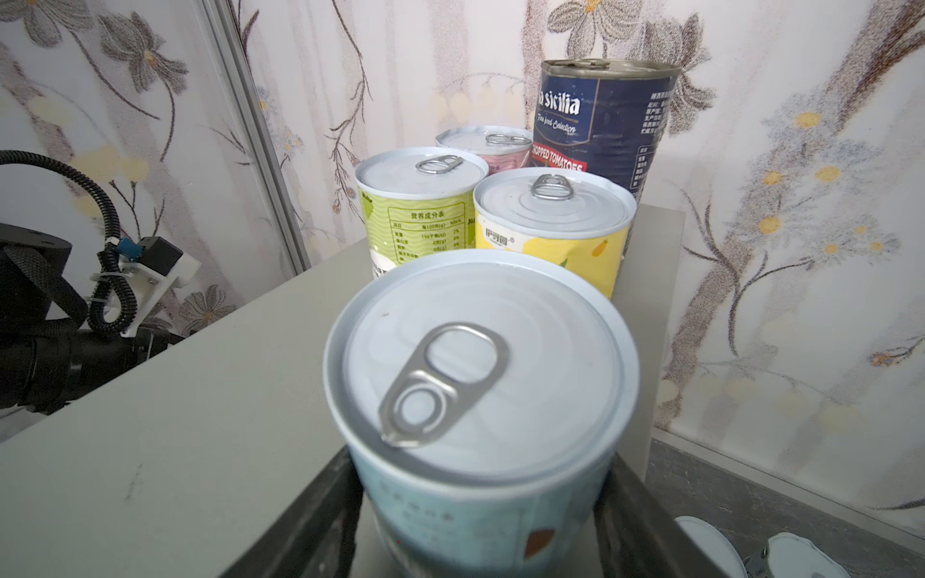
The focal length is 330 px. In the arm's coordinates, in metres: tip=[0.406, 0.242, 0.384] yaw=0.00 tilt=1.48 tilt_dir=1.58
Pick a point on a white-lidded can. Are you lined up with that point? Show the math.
White-lidded can: at (483, 360)
Where the gripper would land if lowered straight down: (471, 464)
Gap right in the image ≈ 0.003 m
Gap up in the image ≈ 0.001 m
Image right, in the arm's axes = (cos(yaw), sin(yaw)) = (cos(0.00), sin(0.00)) = (1.000, 0.000)
Image up, in the arm's axes = (-sin(yaw), cos(yaw)) = (0.000, 1.000)
Move = gap right × image right + gap up × image up = 0.003 × (1.000, 0.000) + 0.001 × (0.000, 1.000) = (0.003, 0.001) m
Goal = tip + move = (0.406, 0.242) + (0.003, 0.001) = (0.409, 0.243) m
Length of the move = √(0.003² + 0.001²) = 0.003 m
Lined up (within 0.02 m)? 0.003 < 0.02, so yes
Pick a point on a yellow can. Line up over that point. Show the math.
Yellow can: at (560, 215)
Where the gripper would land if lowered straight down: (471, 464)
Gap right in the image ≈ 0.039 m
Gap up in the image ≈ 0.083 m
Image right, in the arm's axes = (cos(yaw), sin(yaw)) = (cos(0.00), sin(0.00)) = (1.000, 0.000)
Image up, in the arm's axes = (-sin(yaw), cos(yaw)) = (0.000, 1.000)
Move = gap right × image right + gap up × image up = 0.039 × (1.000, 0.000) + 0.083 × (0.000, 1.000) = (0.039, 0.083) m
Goal = tip + move = (0.406, 0.242) + (0.039, 0.083) = (0.445, 0.325) m
Length of the move = √(0.039² + 0.083²) = 0.092 m
Lined up already (within 0.02 m)? 0.092 ≥ 0.02, so no
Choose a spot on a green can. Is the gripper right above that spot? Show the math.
Green can: at (416, 185)
Where the gripper would land if lowered straight down: (471, 464)
Gap right in the image ≈ -0.030 m
Gap up in the image ≈ 0.118 m
Image right, in the arm's axes = (cos(yaw), sin(yaw)) = (cos(0.00), sin(0.00)) = (1.000, 0.000)
Image up, in the arm's axes = (-sin(yaw), cos(yaw)) = (0.000, 1.000)
Move = gap right × image right + gap up × image up = -0.030 × (1.000, 0.000) + 0.118 × (0.000, 1.000) = (-0.030, 0.118) m
Goal = tip + move = (0.406, 0.242) + (-0.030, 0.118) = (0.376, 0.360) m
Length of the move = √((-0.030)² + 0.118²) = 0.122 m
Lined up (within 0.02 m)? 0.122 ≥ 0.02, so no
